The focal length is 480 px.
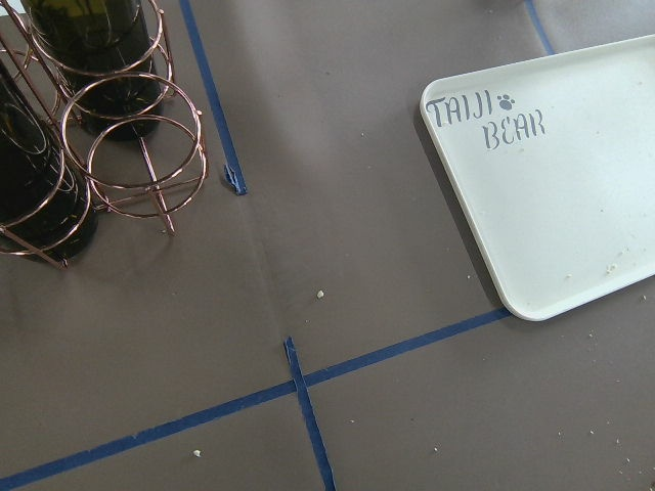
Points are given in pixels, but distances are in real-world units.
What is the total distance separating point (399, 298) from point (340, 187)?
120 millimetres

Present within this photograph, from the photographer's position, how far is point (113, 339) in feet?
1.26

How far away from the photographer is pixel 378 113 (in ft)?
1.61

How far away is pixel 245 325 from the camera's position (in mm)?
409

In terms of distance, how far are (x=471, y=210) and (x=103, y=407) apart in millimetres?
371

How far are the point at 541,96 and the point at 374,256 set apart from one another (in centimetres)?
28.3

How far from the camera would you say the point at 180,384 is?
0.39 m

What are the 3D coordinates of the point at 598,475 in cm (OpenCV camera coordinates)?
(24.9, 21.0, 43.7)

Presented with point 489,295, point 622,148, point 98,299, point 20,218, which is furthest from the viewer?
point 622,148

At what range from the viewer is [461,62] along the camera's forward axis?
532 millimetres

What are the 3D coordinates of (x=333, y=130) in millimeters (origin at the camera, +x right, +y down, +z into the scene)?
(5, -118, 476)

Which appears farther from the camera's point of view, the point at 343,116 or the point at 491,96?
the point at 491,96

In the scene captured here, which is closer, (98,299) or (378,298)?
(98,299)

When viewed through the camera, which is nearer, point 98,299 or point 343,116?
point 98,299

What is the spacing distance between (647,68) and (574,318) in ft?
1.14

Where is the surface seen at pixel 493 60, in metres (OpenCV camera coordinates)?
(0.189, -0.214, 0.542)

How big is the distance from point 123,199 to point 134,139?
0.196 ft

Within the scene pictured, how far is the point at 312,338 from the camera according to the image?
0.42 m

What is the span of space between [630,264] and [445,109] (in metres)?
0.26

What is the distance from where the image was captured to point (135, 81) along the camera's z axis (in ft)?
1.23

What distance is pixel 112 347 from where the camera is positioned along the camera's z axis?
0.38m

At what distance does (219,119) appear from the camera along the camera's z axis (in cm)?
45.5

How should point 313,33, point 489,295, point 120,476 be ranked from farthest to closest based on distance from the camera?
point 313,33
point 489,295
point 120,476
